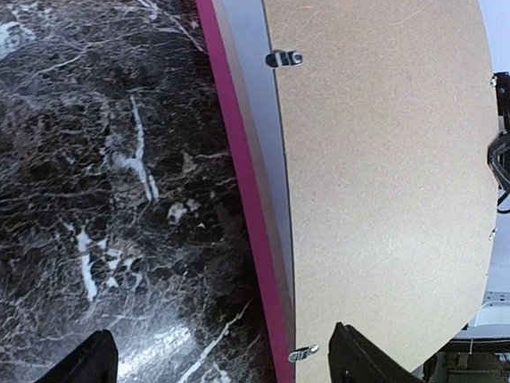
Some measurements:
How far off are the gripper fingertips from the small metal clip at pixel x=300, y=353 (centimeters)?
Approx. 10.8 centimetres
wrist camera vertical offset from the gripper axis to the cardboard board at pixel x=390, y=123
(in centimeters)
5.4 centimetres up
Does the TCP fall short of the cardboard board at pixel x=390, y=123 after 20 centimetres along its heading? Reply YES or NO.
NO
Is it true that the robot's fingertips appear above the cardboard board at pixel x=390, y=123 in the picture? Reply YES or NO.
NO
